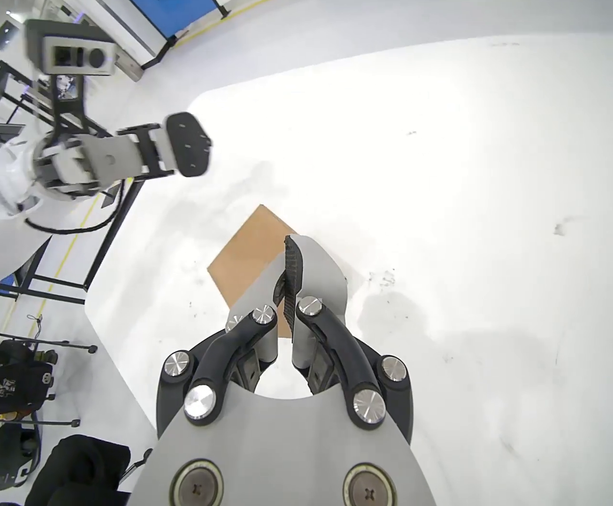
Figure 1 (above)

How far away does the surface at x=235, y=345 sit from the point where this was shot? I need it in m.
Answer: ~0.072 m
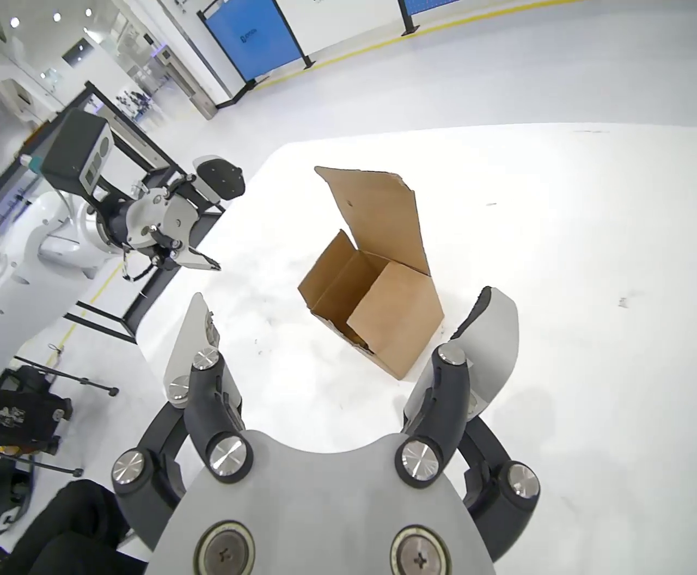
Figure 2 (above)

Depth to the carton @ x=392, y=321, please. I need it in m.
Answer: ~0.199 m
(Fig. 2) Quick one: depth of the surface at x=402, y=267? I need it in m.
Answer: ~0.213 m
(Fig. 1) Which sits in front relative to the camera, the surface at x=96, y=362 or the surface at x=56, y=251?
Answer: the surface at x=96, y=362
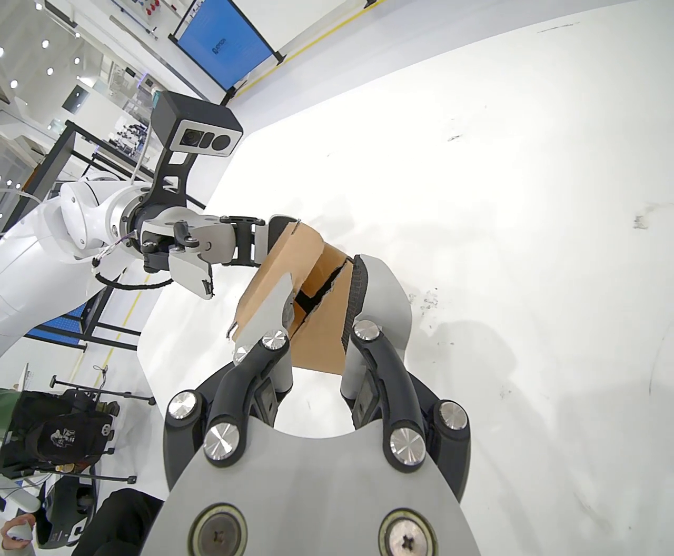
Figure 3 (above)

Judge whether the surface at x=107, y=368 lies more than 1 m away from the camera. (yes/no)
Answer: yes
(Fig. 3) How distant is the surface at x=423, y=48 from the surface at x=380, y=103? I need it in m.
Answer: ~1.633 m
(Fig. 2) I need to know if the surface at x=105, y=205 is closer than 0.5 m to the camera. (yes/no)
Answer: yes
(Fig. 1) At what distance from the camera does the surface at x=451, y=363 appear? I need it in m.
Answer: ~0.170 m
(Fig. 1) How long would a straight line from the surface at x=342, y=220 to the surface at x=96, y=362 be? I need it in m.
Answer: ~1.917 m
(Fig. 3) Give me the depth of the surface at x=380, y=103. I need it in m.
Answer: ~0.339 m
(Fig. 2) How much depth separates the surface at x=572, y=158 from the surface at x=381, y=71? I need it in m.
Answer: ~1.912 m
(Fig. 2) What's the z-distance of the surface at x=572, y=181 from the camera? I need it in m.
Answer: ~0.263 m
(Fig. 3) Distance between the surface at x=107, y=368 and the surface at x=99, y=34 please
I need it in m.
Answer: ~3.831 m
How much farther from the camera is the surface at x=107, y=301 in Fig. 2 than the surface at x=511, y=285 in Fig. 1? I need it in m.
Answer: 2.013 m
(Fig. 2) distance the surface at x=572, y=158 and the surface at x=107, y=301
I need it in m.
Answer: ~3.001 m
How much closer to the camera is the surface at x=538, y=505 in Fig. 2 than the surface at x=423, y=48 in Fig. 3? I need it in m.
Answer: 1.281 m
